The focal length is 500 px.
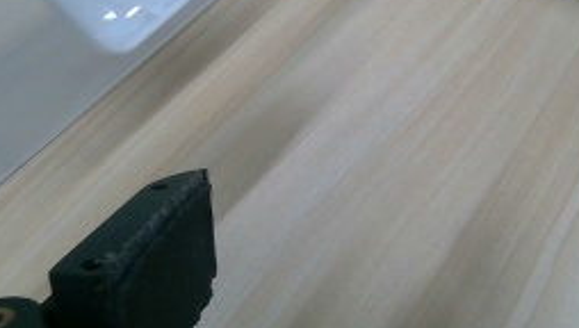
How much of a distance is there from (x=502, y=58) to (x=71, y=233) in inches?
6.10

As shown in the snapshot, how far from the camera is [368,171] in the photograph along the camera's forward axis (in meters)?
0.157

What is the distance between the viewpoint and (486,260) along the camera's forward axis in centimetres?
14.0

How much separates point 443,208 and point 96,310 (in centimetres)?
11.0

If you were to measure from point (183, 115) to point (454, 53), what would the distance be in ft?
0.324

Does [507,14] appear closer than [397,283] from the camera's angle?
No

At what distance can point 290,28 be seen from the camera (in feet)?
0.614

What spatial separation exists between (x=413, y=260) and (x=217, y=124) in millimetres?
78

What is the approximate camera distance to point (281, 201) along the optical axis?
15.5 cm

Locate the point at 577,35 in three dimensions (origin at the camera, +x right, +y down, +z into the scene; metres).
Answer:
(0.110, -0.050, 0.176)

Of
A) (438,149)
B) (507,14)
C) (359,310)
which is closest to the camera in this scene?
(359,310)

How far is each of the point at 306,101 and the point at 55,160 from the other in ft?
0.269

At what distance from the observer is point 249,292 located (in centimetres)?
14.3

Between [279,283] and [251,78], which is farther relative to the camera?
[251,78]

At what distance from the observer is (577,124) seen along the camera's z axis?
158 mm

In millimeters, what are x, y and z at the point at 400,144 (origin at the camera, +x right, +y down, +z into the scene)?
(37, -6, 161)

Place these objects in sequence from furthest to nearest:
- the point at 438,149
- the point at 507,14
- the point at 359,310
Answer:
the point at 507,14 > the point at 438,149 > the point at 359,310

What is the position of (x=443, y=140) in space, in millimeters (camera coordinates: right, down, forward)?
(52, -8, 160)

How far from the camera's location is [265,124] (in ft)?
0.553

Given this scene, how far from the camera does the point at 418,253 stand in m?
0.143

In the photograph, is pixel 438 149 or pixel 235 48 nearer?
pixel 438 149

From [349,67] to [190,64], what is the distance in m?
0.057

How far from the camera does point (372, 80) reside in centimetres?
17.3
